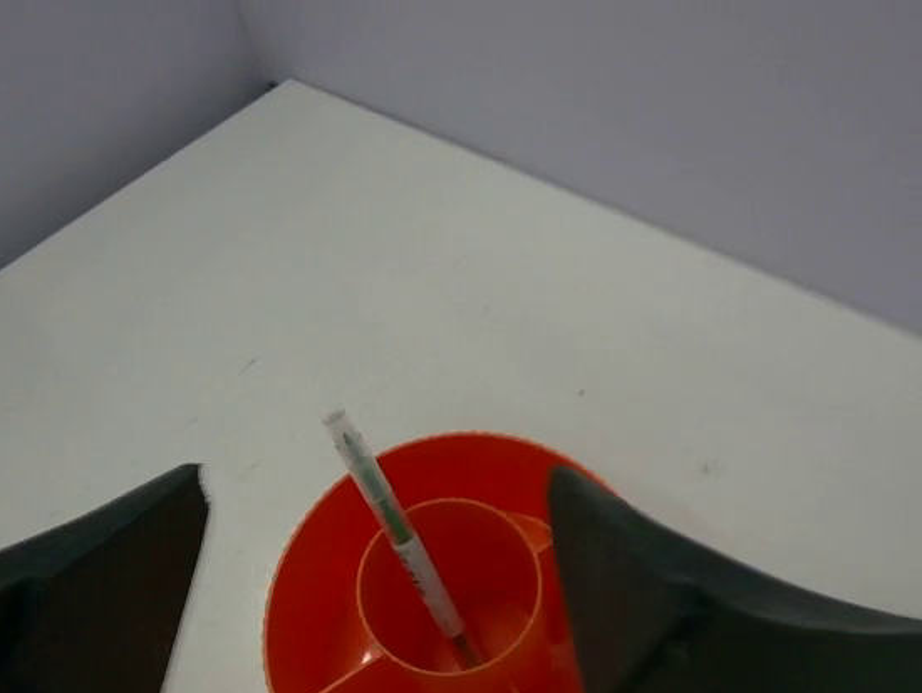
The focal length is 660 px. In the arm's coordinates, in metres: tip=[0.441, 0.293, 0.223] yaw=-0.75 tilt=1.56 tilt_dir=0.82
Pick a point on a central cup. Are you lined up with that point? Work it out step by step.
Central cup: at (483, 557)
Going straight down, the gripper lands at: (452, 658)
Gap right in the image ≈ 0.015 m
Gap up in the image ≈ 0.037 m
Image right, in the arm's axes = (cos(yaw), sin(yaw)) = (cos(-0.75), sin(-0.75)) = (0.732, -0.682)
Image up, in the arm's axes = (-sin(yaw), cos(yaw)) = (0.682, 0.732)
Move = gap right × image right + gap up × image up = 0.015 × (0.732, -0.682) + 0.037 × (0.682, 0.732) = (0.036, 0.017) m
New position = tip + move = (0.441, 0.293) + (0.036, 0.017) = (0.477, 0.310) m
Length of the move = √(0.036² + 0.017²) = 0.040 m
Lined up (within 0.02 m)? 0.040 ≥ 0.02, so no
